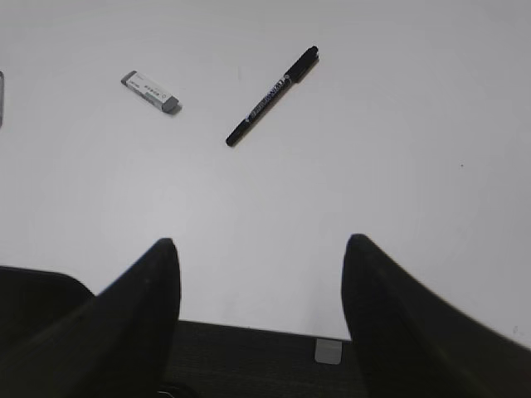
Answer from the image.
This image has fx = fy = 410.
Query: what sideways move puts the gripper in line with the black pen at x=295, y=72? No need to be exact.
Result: 0.04 meters to the right
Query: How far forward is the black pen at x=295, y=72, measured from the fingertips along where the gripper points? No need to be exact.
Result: 0.30 meters
